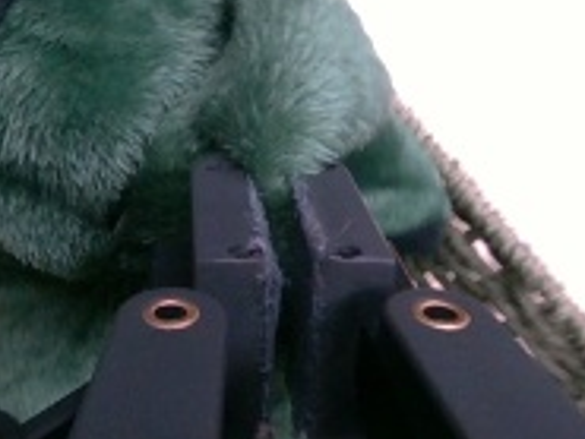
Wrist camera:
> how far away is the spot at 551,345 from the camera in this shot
18.6cm.
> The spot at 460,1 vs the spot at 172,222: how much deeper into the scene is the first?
The spot at 460,1 sits 26.5cm further back.
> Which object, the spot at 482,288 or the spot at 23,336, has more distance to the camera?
That's the spot at 482,288.
